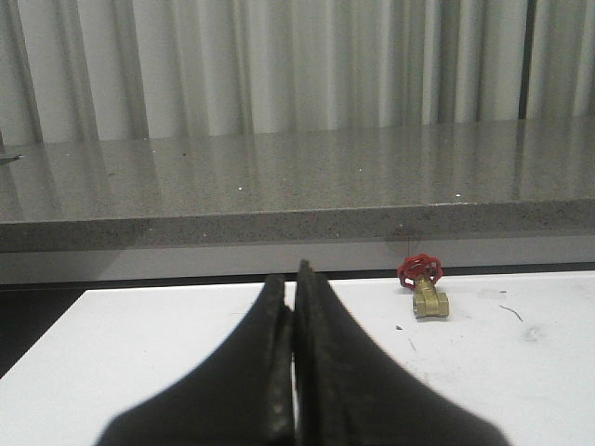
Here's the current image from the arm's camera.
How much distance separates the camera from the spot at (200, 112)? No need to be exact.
About 120 cm.
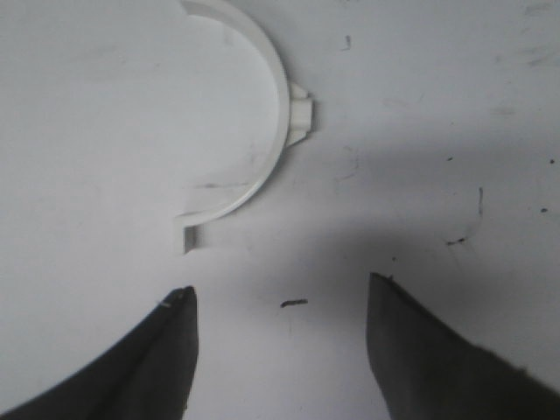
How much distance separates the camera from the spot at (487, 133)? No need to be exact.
About 25 cm.
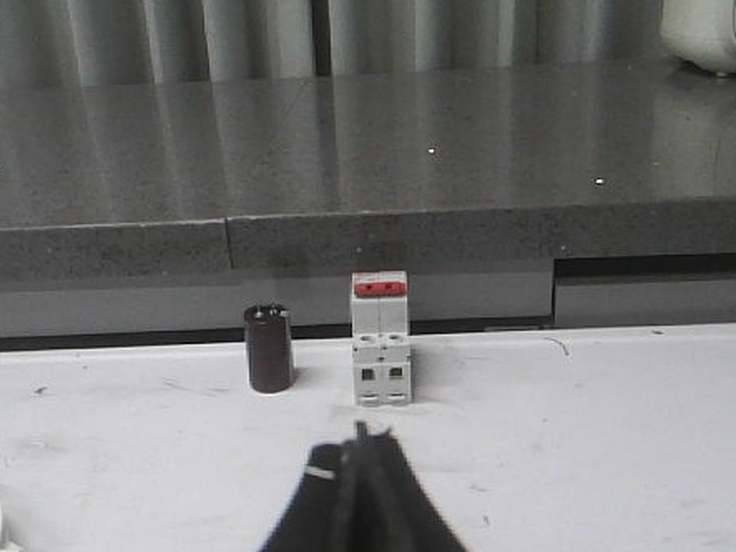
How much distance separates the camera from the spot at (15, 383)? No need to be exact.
About 56 cm.
